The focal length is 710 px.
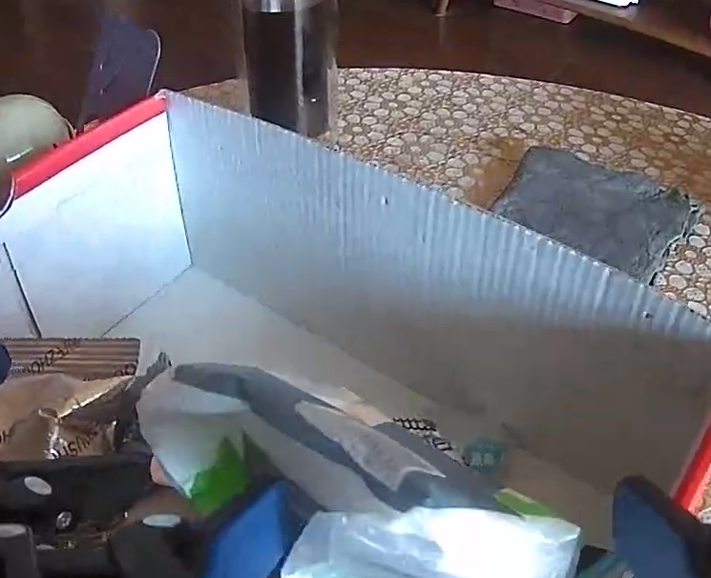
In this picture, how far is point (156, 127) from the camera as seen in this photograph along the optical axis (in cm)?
32.6

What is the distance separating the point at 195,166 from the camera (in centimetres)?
33.5

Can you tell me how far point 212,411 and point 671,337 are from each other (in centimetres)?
14.0

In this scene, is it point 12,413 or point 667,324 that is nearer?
point 667,324

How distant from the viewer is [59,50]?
1.940 metres

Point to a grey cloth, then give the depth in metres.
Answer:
(595, 216), 0.403 metres

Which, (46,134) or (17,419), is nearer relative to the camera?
(17,419)

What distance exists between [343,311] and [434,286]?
0.202 feet

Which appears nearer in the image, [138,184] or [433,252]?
[433,252]

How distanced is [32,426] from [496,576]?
0.179 m

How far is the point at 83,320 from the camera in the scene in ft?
1.102

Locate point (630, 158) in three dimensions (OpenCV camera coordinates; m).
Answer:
(0.191, -0.094, 0.470)

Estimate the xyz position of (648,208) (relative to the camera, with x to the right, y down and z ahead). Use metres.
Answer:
(0.178, -0.051, 0.409)

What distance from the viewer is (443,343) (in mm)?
285

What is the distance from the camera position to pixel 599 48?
176.1cm

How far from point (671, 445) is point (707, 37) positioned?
5.255 feet

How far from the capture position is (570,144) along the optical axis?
1.582 ft

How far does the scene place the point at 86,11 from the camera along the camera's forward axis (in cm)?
216.0
